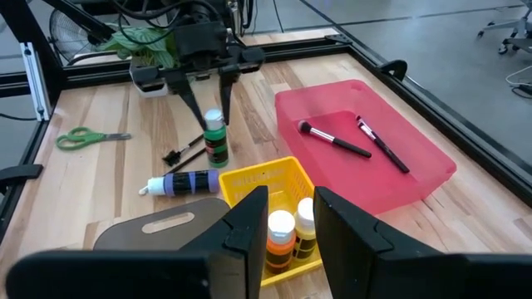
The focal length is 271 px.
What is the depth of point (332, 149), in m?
0.488
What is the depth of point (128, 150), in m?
0.471
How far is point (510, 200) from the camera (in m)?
0.415
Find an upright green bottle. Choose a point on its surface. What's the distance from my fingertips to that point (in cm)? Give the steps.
Where the fingertips would meet: at (292, 196), depth: about 10.9 cm
Upright green bottle: at (214, 141), depth: about 39.8 cm
Ahead = object depth - fingertip depth = 39.8 - 10.9 = 28.9 cm
Right of the fingertips: about -8.6 cm
Down from the fingertips: about -3.2 cm
Distance = sqrt(ahead^2 + right^2 + down^2) = sqrt(28.9^2 + (-8.6)^2 + (-3.2)^2) = 30.3 cm
